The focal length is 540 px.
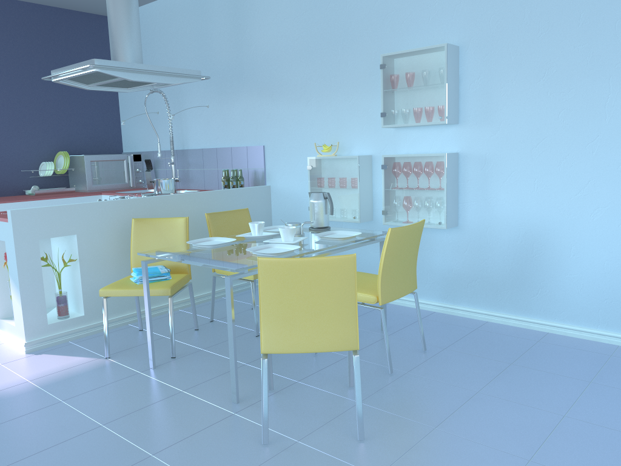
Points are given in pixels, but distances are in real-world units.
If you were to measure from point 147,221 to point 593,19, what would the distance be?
264 cm

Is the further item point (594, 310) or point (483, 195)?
point (483, 195)

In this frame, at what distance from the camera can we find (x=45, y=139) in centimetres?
512

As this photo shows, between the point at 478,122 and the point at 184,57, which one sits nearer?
the point at 478,122

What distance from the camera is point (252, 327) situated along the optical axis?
3.31 meters

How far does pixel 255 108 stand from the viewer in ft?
14.3

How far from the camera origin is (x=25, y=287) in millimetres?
2974

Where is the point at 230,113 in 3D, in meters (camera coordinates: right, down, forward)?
(-0.67, -1.01, 4.55)

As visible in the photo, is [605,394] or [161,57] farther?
[161,57]

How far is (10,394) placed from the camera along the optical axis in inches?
97.2

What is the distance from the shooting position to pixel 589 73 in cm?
274

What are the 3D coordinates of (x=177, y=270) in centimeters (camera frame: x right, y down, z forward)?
(-78, 22, 318)

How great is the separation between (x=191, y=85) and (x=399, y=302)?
2722 mm

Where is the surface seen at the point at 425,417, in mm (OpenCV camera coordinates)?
(454, 730, 2126)

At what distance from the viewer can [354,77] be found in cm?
369

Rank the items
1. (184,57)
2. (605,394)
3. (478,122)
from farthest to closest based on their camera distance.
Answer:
1. (184,57)
2. (478,122)
3. (605,394)

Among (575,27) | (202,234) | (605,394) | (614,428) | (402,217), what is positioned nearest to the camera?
(614,428)

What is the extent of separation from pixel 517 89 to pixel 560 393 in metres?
1.64

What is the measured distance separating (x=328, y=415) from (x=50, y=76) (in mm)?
2816

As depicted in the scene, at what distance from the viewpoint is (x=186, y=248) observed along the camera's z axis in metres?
2.74

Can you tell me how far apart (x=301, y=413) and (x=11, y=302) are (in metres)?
2.09

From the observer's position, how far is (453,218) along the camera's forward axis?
3.28 meters

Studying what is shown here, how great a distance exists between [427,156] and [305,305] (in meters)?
1.66
